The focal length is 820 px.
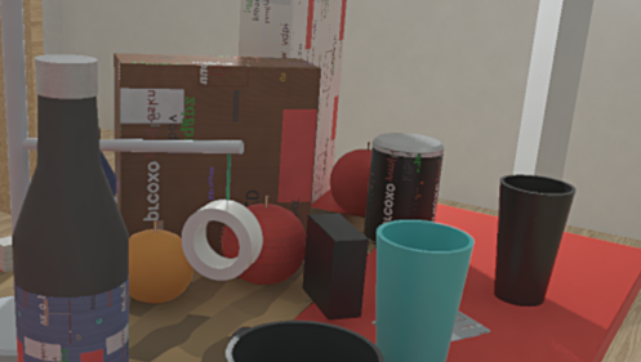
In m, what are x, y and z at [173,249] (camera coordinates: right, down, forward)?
(-0.119, 0.056, 0.662)

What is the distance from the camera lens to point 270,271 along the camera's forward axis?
0.706 m

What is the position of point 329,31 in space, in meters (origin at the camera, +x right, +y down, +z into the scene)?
(0.010, -0.170, 0.946)

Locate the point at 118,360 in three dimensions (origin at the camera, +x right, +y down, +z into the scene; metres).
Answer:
(-0.110, 0.097, 0.440)

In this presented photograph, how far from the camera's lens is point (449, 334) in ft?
1.831

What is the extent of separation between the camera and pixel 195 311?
673mm

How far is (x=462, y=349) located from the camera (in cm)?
64.5

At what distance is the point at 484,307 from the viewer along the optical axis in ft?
2.394

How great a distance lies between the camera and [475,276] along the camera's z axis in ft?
2.627

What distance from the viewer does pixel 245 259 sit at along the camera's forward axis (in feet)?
1.679

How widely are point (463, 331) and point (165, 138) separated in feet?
1.006

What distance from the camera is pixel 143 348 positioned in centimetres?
60.4

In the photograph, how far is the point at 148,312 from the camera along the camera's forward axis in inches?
26.13
